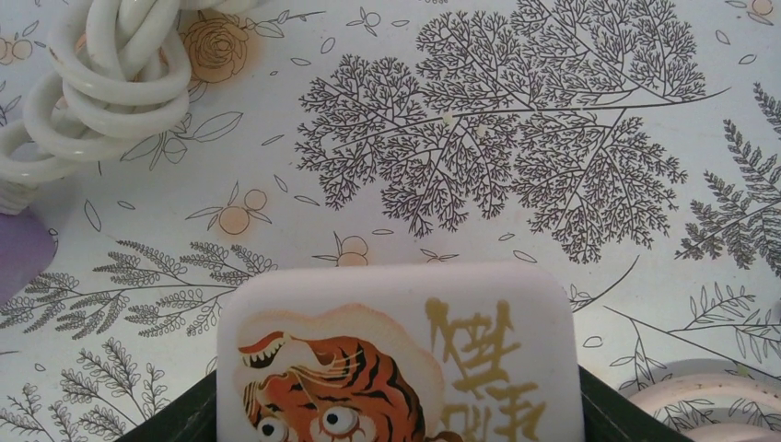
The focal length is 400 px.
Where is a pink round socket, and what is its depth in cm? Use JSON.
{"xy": [25, 238], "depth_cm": 14.0}
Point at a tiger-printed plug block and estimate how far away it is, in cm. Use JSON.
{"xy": [394, 354], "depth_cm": 5.9}
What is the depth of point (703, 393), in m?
0.139
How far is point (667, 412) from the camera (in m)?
0.139
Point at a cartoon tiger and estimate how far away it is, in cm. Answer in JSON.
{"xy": [329, 395], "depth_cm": 5.9}
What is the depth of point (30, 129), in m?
0.125
